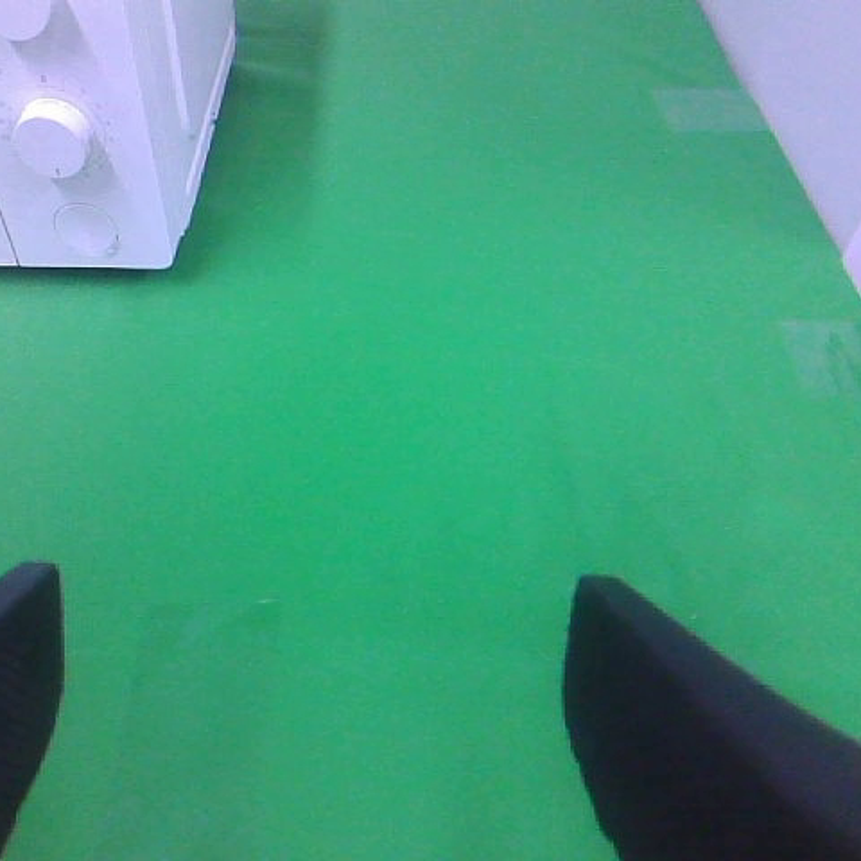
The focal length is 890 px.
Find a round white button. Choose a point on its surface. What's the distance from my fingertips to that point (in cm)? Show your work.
Where the fingertips would meet: pixel (325, 631), depth: about 12.0 cm
Round white button: pixel (54, 130), depth: about 43.7 cm
Forward = object depth - fingertip depth = 43.7 - 12.0 = 31.7 cm
Right of the fingertips: about -13.1 cm
Down from the fingertips: about -16.1 cm
Distance = sqrt(forward^2 + right^2 + down^2) = sqrt(31.7^2 + (-13.1)^2 + (-16.1)^2) = 37.9 cm
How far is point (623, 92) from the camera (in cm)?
66.5
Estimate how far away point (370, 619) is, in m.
0.39
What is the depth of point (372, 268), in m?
0.54
